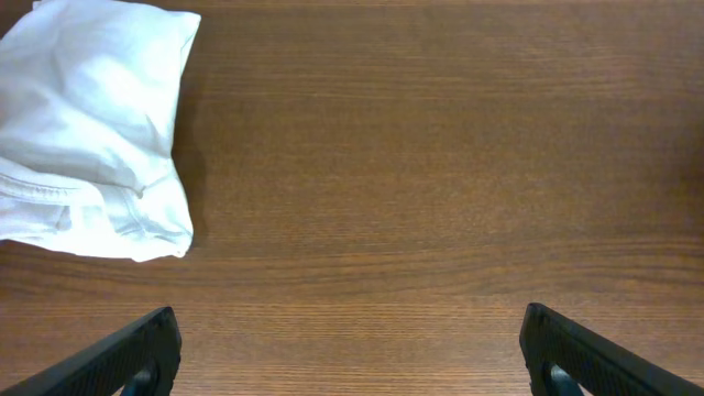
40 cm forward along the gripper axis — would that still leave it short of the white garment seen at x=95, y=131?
No
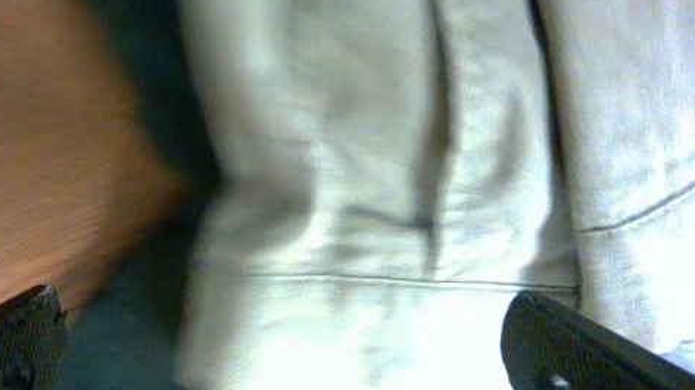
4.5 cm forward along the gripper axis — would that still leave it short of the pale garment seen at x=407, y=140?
Yes
